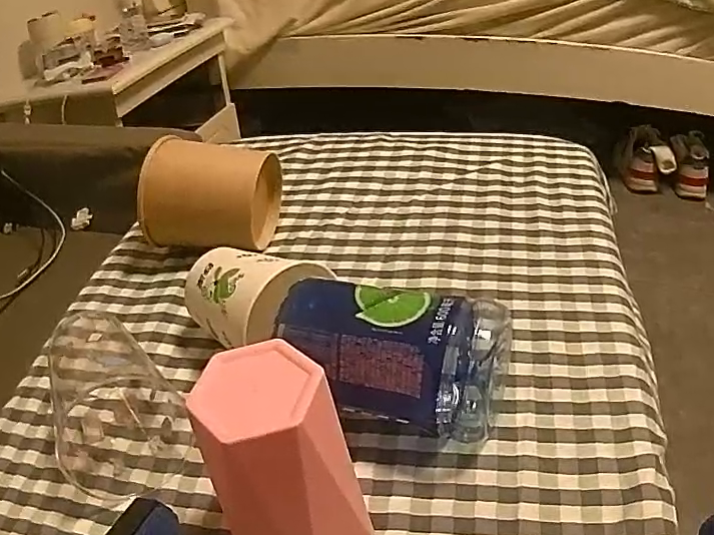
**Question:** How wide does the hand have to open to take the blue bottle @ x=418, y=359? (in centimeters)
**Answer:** 6.2 centimeters

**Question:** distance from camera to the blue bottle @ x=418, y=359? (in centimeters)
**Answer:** 27.5 centimeters

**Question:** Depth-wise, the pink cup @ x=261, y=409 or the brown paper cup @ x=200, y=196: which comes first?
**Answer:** the pink cup

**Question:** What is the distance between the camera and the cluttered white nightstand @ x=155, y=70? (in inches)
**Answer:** 43.6 inches

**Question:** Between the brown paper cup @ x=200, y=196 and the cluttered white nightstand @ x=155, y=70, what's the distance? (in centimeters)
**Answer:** 94.0 centimeters

